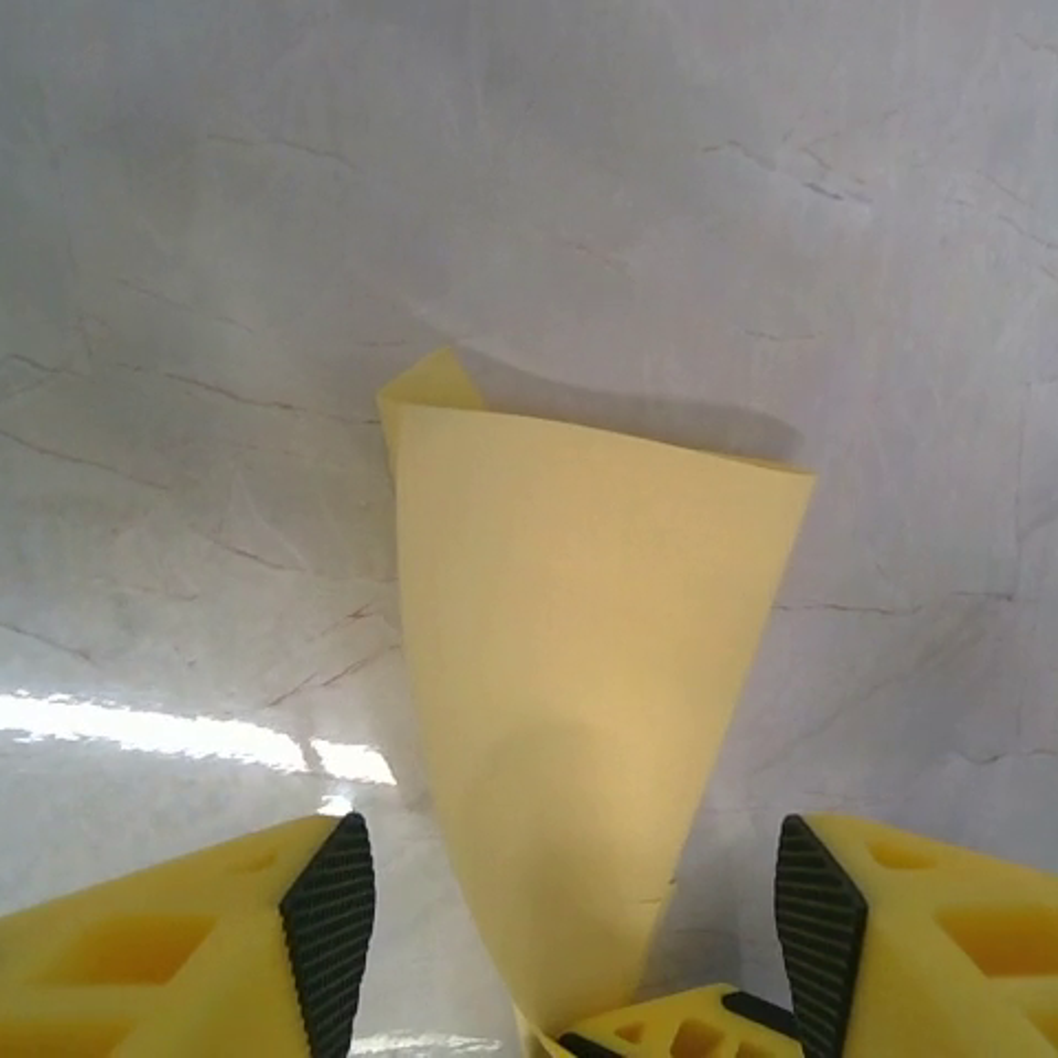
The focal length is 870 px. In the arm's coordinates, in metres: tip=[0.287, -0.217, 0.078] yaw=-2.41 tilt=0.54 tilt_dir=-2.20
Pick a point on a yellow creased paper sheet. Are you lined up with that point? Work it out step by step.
Yellow creased paper sheet: pixel (589, 571)
Spot straight below the gripper: (380, 637)
Offset right in the picture ≈ 0.037 m
Offset up in the picture ≈ 0.006 m
Picture right, in the arm's axes = (cos(yaw), sin(yaw)) = (cos(-2.41), sin(-2.41)) = (-0.744, -0.668)
Picture up, in the arm's axes = (-sin(yaw), cos(yaw)) = (0.668, -0.744)
Move = offset right * picture right + offset up * picture up = 0.037 * (-0.744, -0.668) + 0.006 * (0.668, -0.744) = (-0.024, -0.029) m
New position = tip + move = (0.287, -0.217) + (-0.024, -0.029) = (0.263, -0.246) m
Length of the move = sqrt((-0.024)^2 + (-0.029)^2) = 0.038 m
Lined up (within 0.02 m)? 0.038 >= 0.02, so no
